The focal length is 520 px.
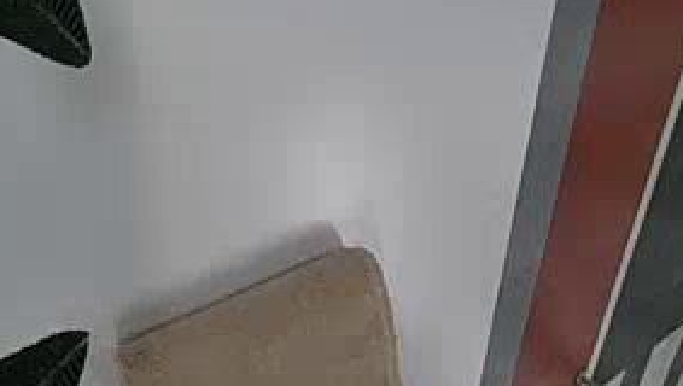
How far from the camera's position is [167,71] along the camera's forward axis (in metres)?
0.25

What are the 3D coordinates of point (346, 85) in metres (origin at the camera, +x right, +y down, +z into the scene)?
(0.002, -0.066, 0.323)

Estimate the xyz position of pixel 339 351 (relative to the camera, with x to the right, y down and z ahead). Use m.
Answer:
(-0.002, 0.111, 0.367)

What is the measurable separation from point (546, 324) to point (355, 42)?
2.60 meters

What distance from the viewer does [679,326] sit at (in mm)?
4064

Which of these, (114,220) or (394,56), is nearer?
(114,220)

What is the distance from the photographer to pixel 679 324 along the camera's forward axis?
404.7 cm

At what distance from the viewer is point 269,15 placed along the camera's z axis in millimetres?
274

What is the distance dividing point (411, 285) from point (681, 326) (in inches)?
178.72

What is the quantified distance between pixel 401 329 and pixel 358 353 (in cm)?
8.8

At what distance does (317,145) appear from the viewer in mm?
327

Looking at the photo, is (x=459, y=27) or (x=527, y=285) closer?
(x=459, y=27)

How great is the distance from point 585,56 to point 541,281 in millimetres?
989

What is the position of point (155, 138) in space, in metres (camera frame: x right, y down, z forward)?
(-0.095, -0.028, 0.260)

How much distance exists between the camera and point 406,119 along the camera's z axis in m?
0.37

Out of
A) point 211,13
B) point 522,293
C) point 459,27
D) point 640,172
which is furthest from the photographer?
point 640,172

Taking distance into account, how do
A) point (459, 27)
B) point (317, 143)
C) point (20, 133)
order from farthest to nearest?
point (459, 27), point (317, 143), point (20, 133)

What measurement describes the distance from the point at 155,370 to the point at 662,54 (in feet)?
8.60

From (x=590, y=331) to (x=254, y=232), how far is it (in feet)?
10.29

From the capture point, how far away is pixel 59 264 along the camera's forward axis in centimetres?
25.1

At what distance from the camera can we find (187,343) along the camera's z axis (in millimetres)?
290

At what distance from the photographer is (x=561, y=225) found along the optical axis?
7.660 ft

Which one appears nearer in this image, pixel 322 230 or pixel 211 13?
pixel 211 13
